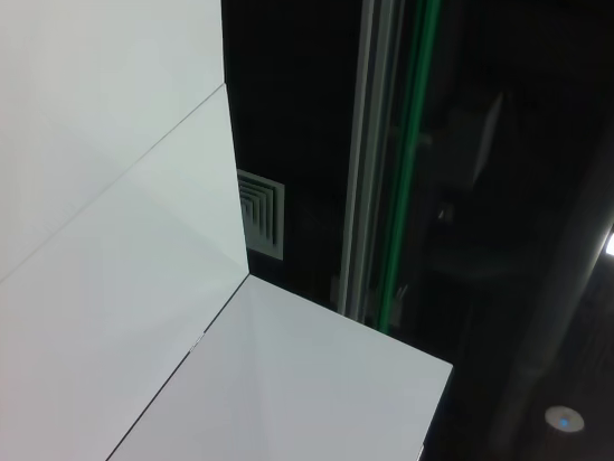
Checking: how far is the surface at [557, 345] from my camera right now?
It's about 298.2 cm away.
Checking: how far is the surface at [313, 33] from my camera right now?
It's about 245.0 cm away.
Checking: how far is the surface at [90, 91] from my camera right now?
It's about 69.0 cm away.
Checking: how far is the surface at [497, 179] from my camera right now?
It's about 256.2 cm away.
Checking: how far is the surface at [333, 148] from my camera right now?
It's about 271.7 cm away.
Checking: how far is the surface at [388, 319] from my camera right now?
It's about 299.9 cm away.
